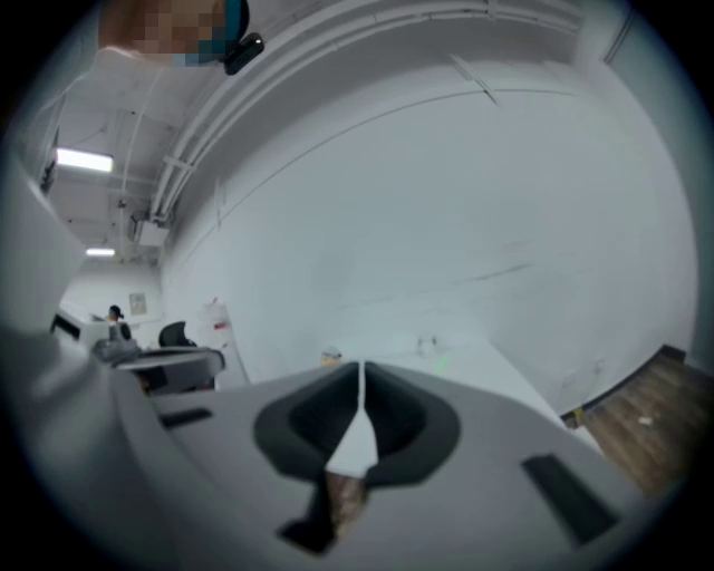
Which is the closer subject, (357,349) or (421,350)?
(421,350)

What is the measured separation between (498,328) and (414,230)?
0.614 metres

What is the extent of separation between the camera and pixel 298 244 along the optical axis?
998 millimetres

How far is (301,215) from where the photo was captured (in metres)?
0.979

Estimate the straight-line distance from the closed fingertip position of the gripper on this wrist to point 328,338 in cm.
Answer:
91.7

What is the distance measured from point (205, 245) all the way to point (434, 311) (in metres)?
2.308

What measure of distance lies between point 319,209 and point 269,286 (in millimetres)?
638

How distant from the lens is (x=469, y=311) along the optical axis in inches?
27.25

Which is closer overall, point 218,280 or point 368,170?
point 368,170

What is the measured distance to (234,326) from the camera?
1334mm

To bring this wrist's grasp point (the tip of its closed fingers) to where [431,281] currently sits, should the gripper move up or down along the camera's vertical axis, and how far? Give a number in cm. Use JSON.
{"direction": "up", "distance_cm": 5.2}

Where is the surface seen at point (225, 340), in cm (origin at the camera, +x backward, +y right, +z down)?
(-129.4, -126.1, 56.0)

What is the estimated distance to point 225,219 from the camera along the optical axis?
1316 millimetres

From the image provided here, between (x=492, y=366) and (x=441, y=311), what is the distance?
1.065 feet

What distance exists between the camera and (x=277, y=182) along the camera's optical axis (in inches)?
41.34

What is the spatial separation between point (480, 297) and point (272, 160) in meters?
1.646

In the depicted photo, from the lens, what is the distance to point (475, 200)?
0.649m

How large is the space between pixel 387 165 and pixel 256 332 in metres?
1.491

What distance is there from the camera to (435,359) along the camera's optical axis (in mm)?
672

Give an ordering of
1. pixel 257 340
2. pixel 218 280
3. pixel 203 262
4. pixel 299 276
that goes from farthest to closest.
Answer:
pixel 203 262 > pixel 218 280 > pixel 257 340 > pixel 299 276

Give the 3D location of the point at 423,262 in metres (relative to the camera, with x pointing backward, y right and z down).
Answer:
(-0.757, 0.296, -0.087)

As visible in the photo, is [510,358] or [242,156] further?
[242,156]

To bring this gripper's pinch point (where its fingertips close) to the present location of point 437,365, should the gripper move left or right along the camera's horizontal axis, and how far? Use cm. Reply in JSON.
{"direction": "right", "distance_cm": 32.9}

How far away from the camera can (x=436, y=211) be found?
71.9 cm

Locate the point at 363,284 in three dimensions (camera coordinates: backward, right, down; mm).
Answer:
(-866, 16, 19)

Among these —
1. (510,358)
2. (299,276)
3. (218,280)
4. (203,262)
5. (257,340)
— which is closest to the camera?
(510,358)

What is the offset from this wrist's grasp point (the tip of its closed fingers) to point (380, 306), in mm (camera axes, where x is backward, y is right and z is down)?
(-733, 113, 72)
